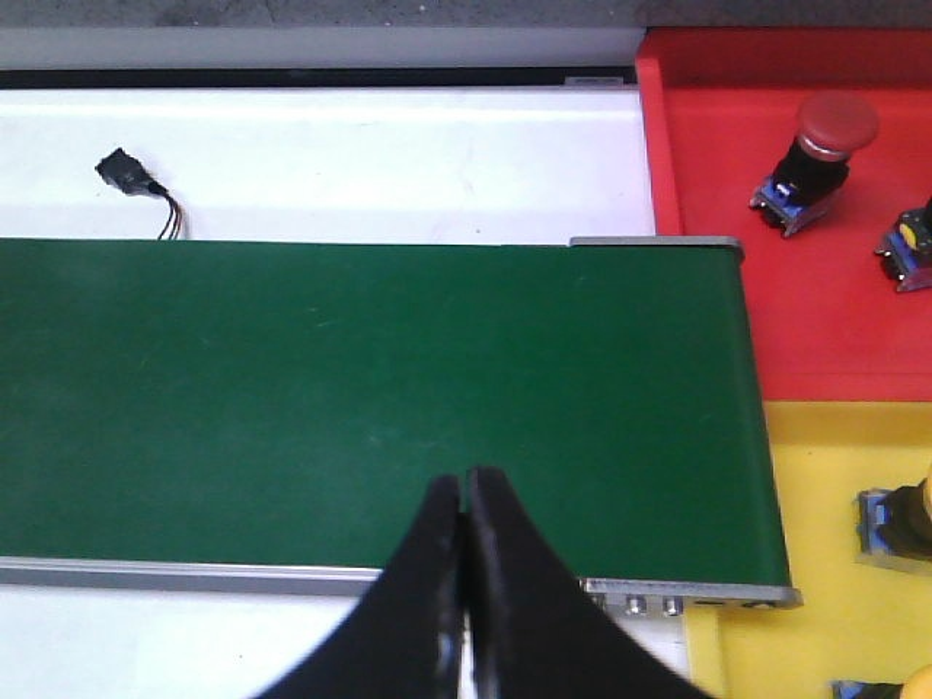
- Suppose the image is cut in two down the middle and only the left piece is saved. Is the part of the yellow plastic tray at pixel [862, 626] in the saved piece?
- no
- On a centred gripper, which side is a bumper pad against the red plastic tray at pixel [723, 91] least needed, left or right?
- left
